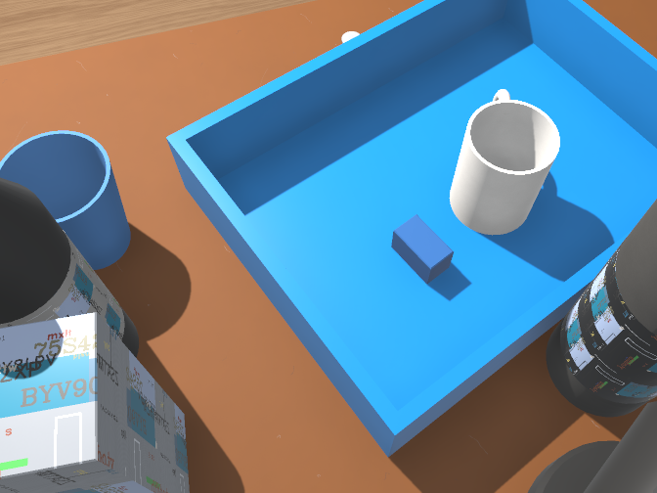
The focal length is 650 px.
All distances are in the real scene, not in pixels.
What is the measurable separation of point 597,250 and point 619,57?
0.19 metres

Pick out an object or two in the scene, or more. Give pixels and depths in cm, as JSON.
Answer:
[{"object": "cup", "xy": [71, 186], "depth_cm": 56.3}, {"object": "block", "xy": [421, 248], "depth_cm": 53.6}, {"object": "mug", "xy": [507, 148], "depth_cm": 57.6}]

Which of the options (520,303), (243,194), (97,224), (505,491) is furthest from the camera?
(243,194)

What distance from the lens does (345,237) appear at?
57.8cm

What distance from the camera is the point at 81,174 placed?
21.82 inches

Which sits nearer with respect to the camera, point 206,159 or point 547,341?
point 547,341

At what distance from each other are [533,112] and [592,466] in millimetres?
275

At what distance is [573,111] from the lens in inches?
25.24

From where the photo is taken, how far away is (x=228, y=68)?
0.68 m

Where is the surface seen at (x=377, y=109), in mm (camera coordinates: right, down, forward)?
(49, -136, 646)

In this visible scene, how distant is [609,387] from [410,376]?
14.9 centimetres

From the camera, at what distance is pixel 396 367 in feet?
1.71

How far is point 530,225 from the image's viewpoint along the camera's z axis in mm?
580

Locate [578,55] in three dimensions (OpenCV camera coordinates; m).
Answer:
(0.250, -0.191, 0.640)

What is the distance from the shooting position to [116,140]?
0.64 meters

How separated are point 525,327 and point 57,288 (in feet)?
1.01

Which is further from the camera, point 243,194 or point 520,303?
point 243,194

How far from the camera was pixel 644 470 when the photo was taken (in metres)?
0.35
